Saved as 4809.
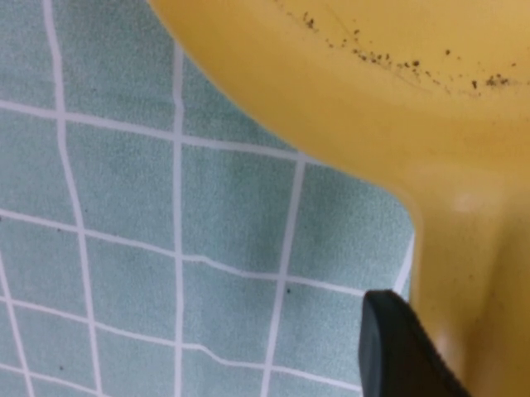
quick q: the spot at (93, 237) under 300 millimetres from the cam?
Yes.
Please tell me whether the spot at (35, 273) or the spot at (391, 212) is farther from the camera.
The spot at (35, 273).
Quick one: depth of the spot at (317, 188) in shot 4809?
174 millimetres.
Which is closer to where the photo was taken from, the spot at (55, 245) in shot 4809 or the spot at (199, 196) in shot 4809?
The spot at (199, 196) in shot 4809.
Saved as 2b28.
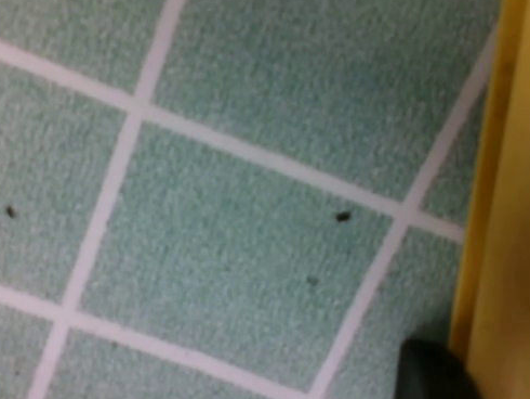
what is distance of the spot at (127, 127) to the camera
108 millimetres.
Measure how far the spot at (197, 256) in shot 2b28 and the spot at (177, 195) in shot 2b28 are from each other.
12 millimetres.
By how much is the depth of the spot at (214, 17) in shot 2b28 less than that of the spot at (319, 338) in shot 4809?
106 millimetres.
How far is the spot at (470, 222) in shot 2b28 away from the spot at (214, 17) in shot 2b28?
53 millimetres.
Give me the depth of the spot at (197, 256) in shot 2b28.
114 millimetres.
